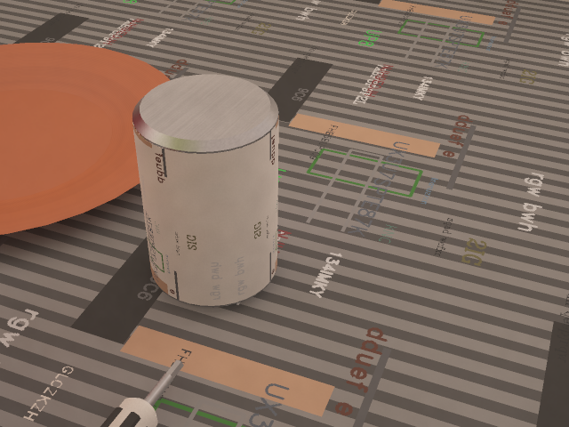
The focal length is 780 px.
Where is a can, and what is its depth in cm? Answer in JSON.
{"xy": [209, 187], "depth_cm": 37.9}
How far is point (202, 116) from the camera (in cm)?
38.3
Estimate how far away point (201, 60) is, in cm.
67.0
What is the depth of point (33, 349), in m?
0.41
